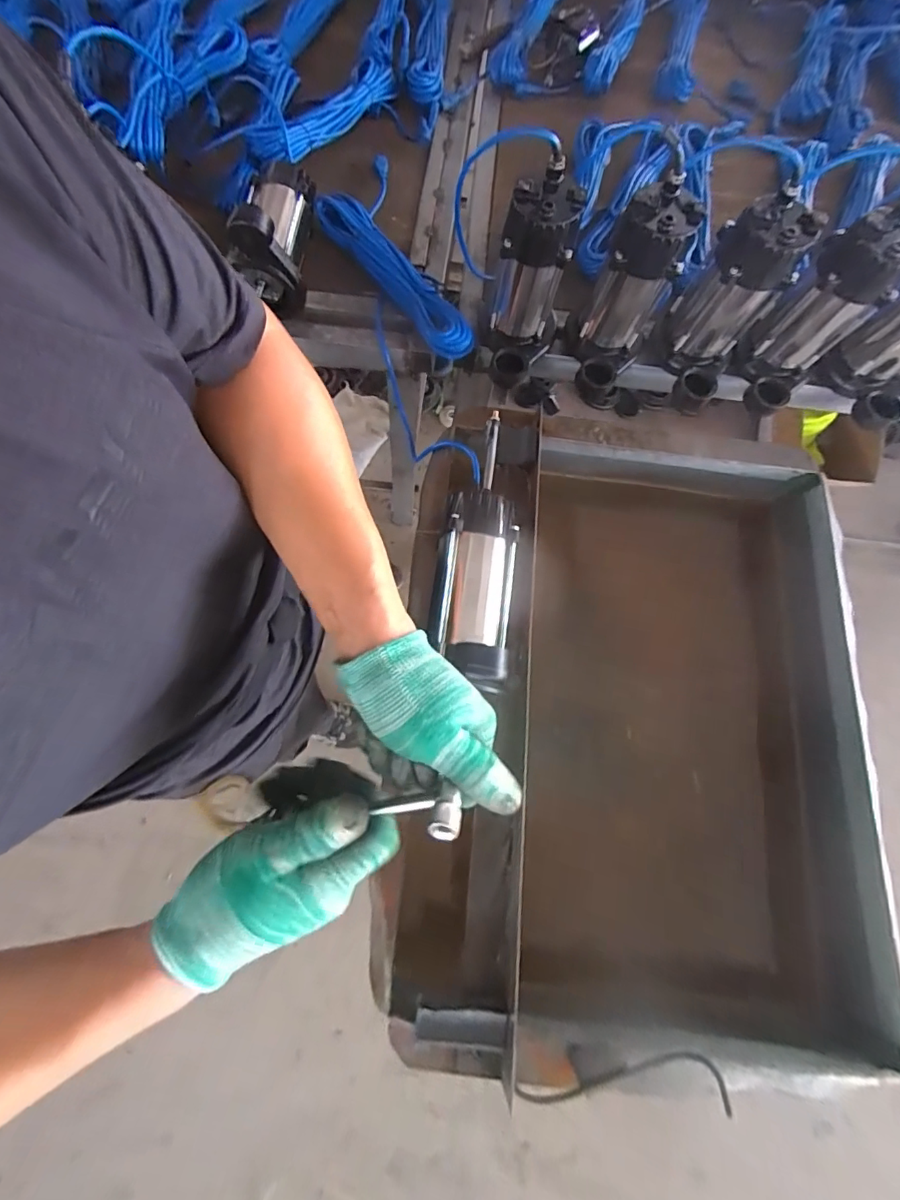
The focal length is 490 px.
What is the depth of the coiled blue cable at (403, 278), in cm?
77.7
